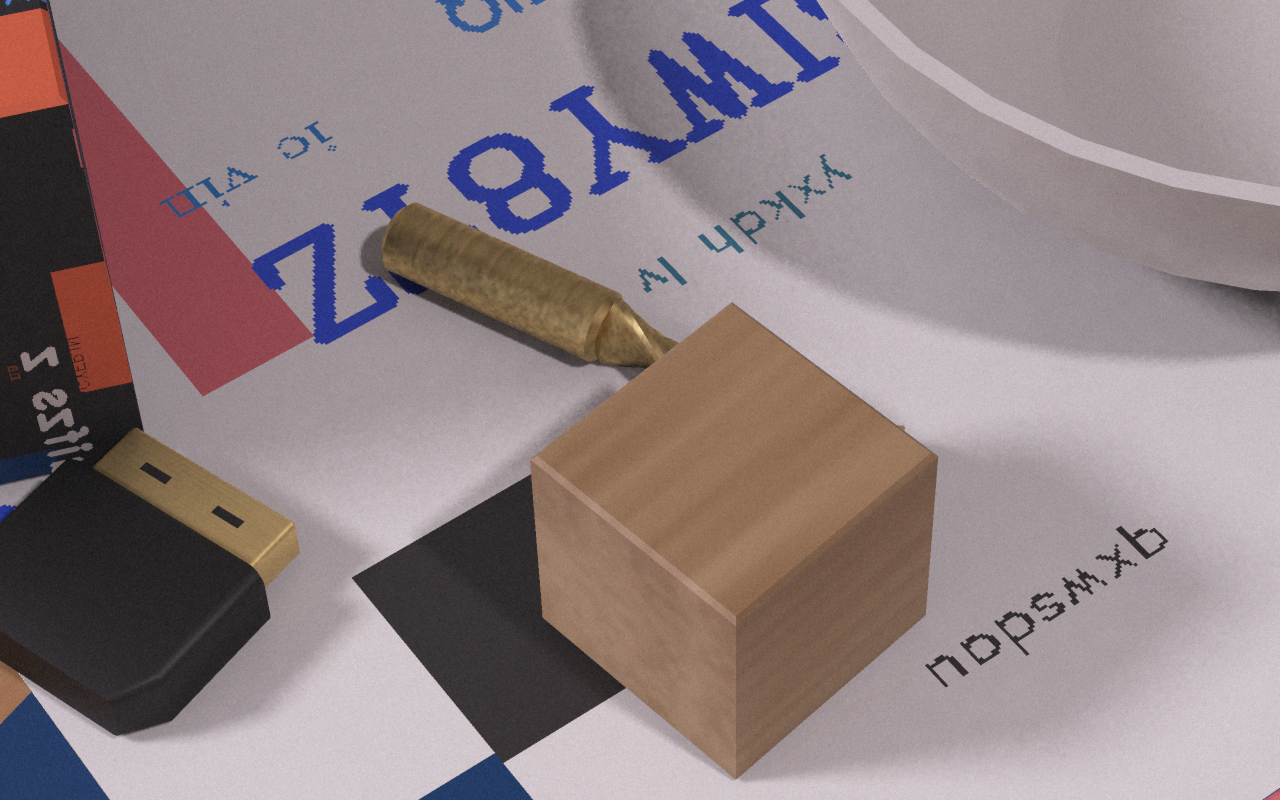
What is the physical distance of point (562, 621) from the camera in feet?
1.374

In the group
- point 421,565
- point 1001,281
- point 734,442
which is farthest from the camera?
point 1001,281

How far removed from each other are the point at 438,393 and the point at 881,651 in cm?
7.3

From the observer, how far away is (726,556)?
15.20 inches

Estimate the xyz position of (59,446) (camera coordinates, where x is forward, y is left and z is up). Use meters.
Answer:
(0.436, 0.077, -0.006)

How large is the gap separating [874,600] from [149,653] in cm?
9.1

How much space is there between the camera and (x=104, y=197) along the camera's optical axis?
0.472 m

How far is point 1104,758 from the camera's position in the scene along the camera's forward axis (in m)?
0.409

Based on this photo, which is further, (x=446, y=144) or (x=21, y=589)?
(x=446, y=144)

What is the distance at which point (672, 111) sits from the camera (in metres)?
0.480

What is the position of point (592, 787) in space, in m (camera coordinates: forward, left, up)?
(0.408, 0.006, -0.048)

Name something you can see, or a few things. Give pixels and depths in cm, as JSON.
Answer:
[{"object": "block", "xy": [734, 536], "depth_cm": 38.8}]

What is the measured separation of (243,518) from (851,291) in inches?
3.66

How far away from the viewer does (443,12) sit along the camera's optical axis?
49.4cm

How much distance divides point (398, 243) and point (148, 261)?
38 millimetres

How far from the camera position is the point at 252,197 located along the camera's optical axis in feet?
1.545

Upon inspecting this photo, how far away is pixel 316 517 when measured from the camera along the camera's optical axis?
1.427 ft
